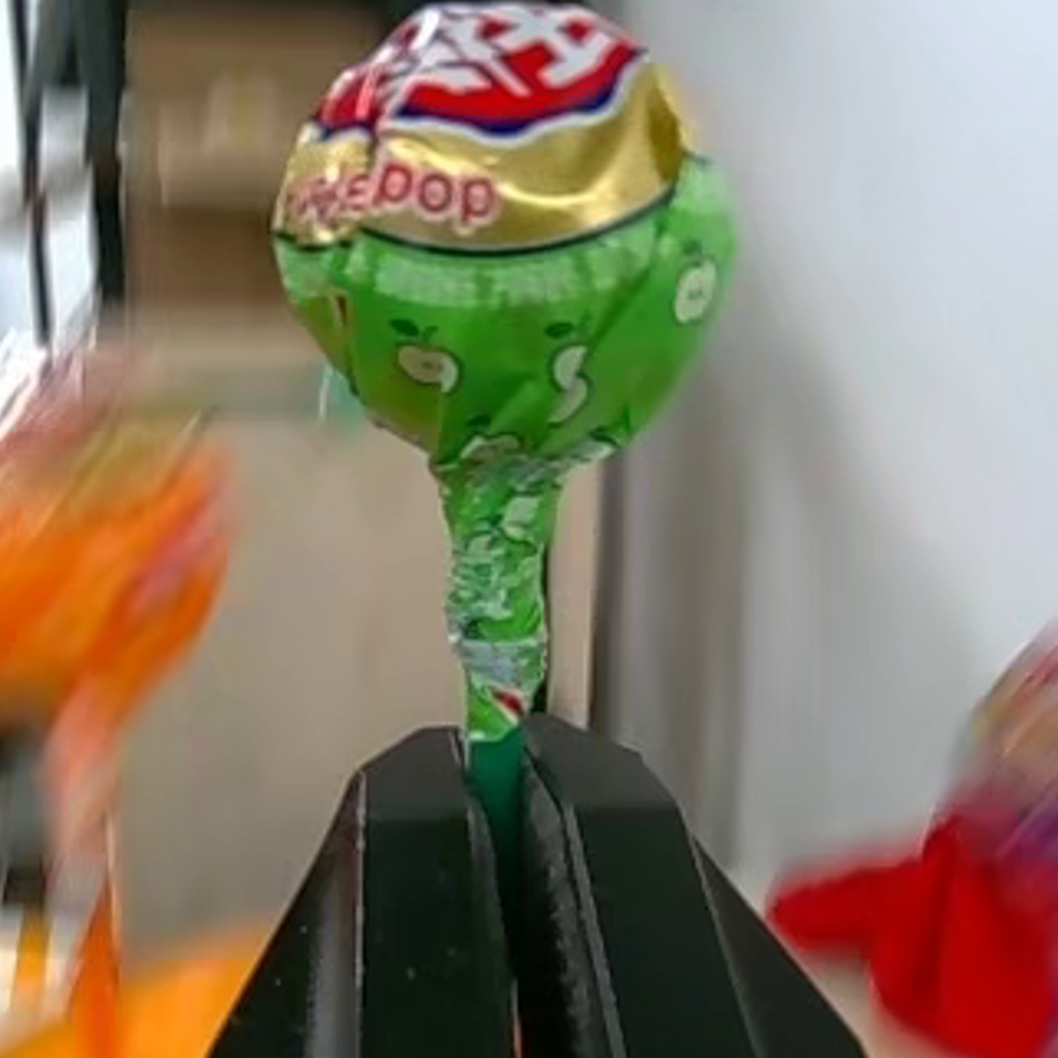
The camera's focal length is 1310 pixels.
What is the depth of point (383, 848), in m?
0.075
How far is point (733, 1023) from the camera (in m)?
0.065
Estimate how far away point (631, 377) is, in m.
0.095
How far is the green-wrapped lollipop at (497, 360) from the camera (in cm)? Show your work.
Physical size: about 2.9 cm
Edge pixels: (369, 413), (726, 267)
Apparent size = sqrt((726 - 369)^2 + (413 - 267)^2) = 386 px
Depth = focal length * physical size / apparent size = 1310 * 2.9 / 386 = 9.8 cm
